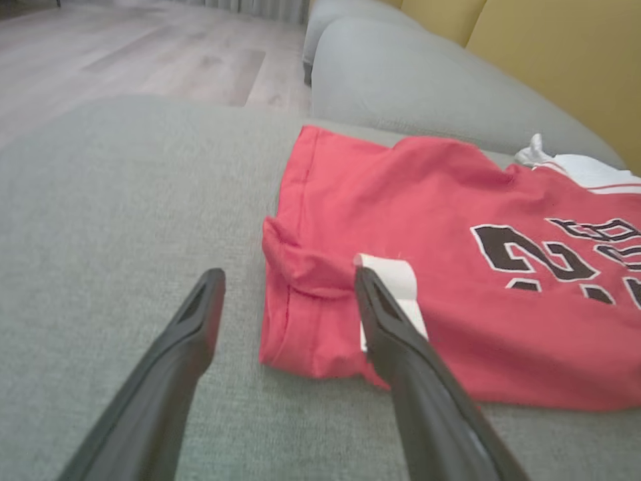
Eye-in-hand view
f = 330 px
The spot at pixel (496, 258) sits 22.2 cm from the camera.
The spot at pixel (289, 422) sits 12.7 cm from the camera.
The spot at pixel (516, 135) sits 59.6 cm from the camera.
The spot at pixel (351, 311) sits 15.6 cm from the camera.
The spot at pixel (207, 208) sits 20.9 cm from the camera.
The spot at pixel (246, 177) sits 24.5 cm from the camera.
